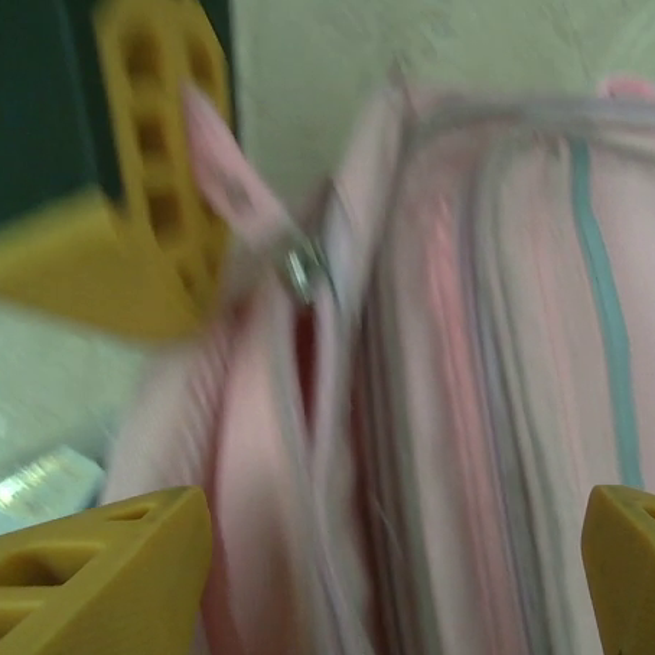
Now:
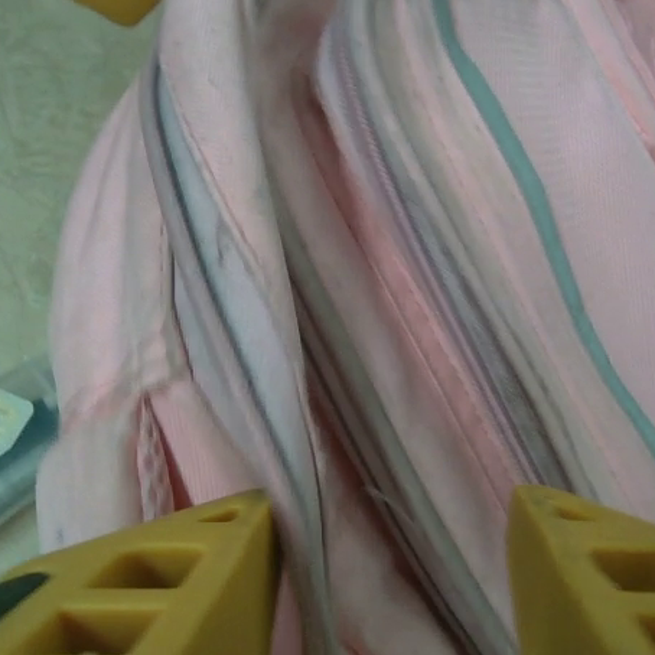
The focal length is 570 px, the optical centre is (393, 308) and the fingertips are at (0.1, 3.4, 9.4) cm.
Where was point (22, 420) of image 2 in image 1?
[88, 483]
